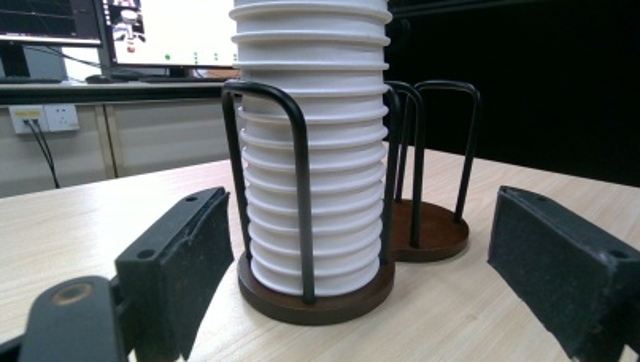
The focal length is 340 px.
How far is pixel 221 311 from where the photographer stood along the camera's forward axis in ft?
0.66

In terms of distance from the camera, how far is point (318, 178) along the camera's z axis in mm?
176

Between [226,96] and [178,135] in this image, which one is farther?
[178,135]

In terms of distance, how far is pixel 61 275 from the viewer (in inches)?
9.35

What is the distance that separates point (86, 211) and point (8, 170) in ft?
3.56

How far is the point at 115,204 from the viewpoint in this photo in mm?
370

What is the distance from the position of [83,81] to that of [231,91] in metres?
1.46

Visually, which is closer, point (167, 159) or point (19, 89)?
point (19, 89)

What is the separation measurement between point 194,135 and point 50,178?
53.1 centimetres

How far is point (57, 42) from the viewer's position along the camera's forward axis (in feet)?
4.54

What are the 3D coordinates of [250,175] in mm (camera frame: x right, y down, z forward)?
(-39, -3, 194)

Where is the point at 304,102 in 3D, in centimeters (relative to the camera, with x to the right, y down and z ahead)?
(-0.7, -3.7, 16.4)

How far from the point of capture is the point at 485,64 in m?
1.01

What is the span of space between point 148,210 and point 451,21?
109.8cm

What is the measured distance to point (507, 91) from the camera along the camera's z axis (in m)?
0.96

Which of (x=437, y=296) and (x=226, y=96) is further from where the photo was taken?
(x=437, y=296)

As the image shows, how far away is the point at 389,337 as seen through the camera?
7.13 inches
